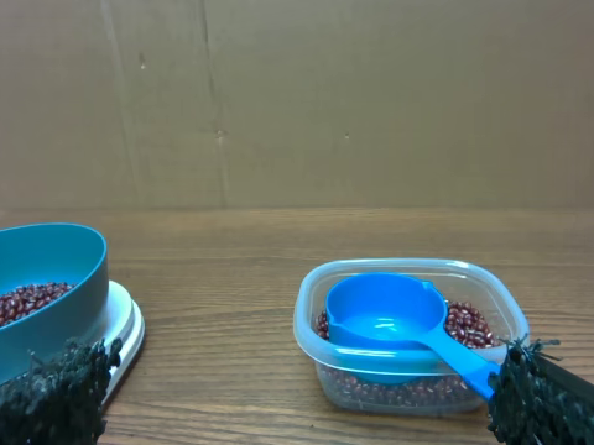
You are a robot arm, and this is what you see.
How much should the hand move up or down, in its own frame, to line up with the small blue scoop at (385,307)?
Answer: Move 5.2 in down.
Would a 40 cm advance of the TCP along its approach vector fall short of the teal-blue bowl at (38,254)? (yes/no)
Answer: no
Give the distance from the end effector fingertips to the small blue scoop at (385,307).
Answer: Close to 9.8 in.
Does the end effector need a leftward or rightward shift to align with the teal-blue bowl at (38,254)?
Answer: That's left.
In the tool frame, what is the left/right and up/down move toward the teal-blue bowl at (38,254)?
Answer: You'd move 9.9 in left and 4.4 in down.
